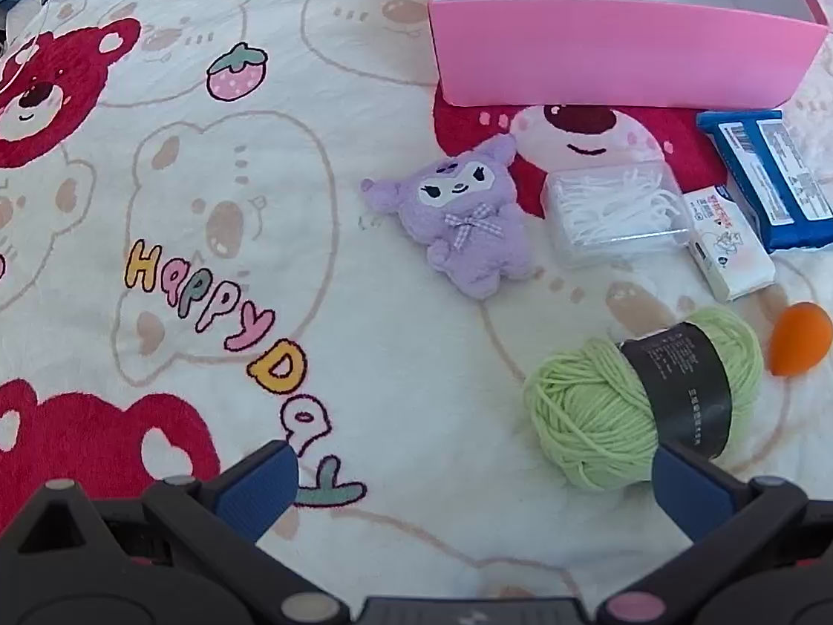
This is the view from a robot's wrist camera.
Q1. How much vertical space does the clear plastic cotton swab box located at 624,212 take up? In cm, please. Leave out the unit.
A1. 2.5

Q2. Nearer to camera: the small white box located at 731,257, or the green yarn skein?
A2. green yarn skein

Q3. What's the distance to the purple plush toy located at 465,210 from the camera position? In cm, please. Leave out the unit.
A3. 33.2

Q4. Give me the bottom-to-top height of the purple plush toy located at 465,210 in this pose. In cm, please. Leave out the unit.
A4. 2.9

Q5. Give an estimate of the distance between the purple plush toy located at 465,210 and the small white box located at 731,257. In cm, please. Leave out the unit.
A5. 17.2

